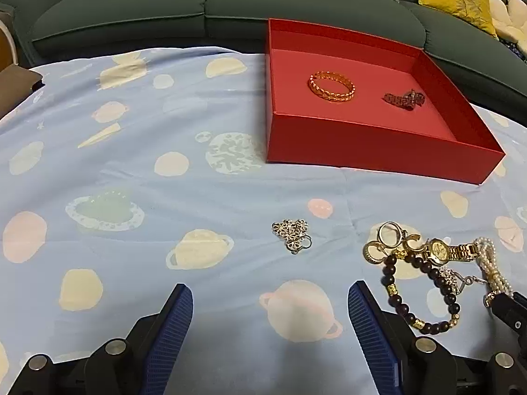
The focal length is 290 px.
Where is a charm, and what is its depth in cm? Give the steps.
Location: (292, 233)
Opposite edges: (287, 219), (297, 253)
Apparent size = √((297 - 287)² + (253 - 219)²) = 35 px
Real size ≈ 2.5 cm
Distance from the camera = focal length · real size / apparent size = 290 · 2.5 / 35 = 20.7 cm
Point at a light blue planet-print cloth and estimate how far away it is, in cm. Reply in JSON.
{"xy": [83, 182], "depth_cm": 20.2}
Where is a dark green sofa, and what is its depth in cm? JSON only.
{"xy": [186, 4], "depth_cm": 66.5}
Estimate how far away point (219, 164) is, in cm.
23.0
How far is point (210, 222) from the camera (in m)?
0.198
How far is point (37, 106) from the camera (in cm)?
25.5
